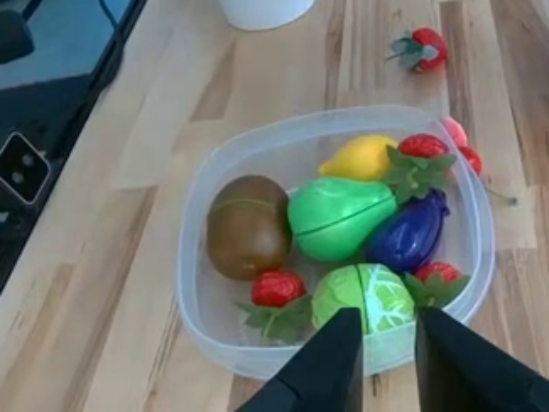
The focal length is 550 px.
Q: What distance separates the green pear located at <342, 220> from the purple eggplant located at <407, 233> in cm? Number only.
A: 3.5
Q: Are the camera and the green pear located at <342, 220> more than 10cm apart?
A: Yep
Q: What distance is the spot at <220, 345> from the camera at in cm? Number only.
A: 29.7
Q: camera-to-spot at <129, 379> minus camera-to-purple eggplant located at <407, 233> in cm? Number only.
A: 4.9
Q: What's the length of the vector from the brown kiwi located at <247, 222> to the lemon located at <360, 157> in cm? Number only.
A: 7.3
